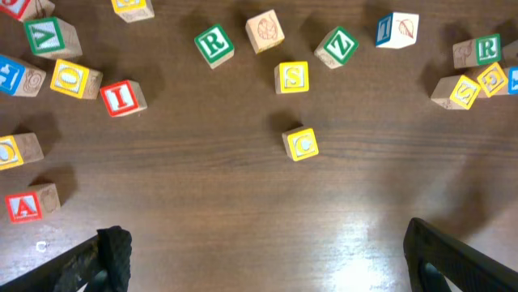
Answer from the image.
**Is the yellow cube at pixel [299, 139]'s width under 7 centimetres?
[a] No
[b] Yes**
b

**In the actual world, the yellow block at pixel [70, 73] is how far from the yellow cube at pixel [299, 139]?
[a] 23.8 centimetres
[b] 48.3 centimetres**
a

